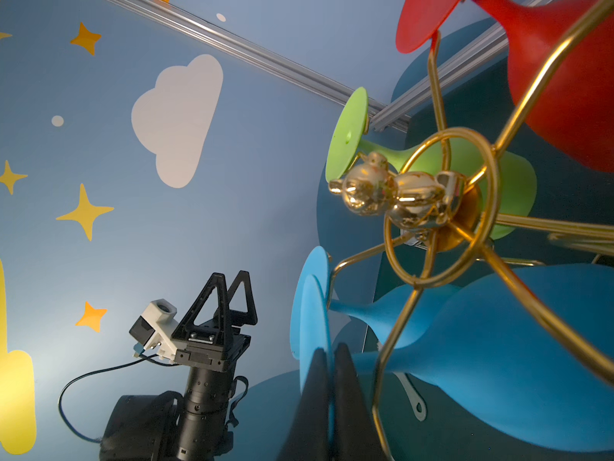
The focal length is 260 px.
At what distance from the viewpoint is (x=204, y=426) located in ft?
1.12

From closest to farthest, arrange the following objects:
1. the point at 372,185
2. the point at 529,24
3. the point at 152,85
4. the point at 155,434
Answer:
the point at 372,185 < the point at 529,24 < the point at 155,434 < the point at 152,85

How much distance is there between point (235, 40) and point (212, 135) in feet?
0.71

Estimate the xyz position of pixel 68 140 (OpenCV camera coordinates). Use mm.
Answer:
(-504, -181, 576)

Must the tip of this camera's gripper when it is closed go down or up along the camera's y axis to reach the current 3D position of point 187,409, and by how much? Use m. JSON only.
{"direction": "down", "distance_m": 0.158}

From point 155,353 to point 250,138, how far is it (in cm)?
47.3

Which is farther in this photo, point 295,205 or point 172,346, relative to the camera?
point 295,205

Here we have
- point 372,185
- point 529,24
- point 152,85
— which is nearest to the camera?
point 372,185

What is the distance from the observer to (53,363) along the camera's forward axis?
59.6cm

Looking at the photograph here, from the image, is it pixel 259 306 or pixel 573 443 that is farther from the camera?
pixel 259 306

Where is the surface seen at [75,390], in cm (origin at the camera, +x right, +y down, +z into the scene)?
(-48.1, 31.0, 60.7)

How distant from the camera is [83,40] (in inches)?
22.39

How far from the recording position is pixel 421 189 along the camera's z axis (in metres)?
0.10

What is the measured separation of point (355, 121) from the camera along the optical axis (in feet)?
0.63

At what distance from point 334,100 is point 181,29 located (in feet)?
1.30

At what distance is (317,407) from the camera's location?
69 millimetres

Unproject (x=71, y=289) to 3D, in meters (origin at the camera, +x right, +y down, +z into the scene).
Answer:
(-0.492, 0.114, 0.595)

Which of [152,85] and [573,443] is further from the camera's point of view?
[152,85]

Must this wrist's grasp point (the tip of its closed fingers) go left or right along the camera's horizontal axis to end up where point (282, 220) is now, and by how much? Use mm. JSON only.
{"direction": "left", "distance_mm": 68}

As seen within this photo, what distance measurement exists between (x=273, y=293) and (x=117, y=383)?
1.216 ft

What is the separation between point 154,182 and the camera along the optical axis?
0.62 meters

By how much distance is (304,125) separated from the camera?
0.69m

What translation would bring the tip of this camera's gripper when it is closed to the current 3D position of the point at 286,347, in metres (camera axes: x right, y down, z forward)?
(-0.055, 0.241, 0.612)

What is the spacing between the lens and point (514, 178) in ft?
0.67

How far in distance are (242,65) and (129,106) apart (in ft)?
0.90

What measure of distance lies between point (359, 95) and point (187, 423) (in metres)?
0.39

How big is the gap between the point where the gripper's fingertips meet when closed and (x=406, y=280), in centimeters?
5.0
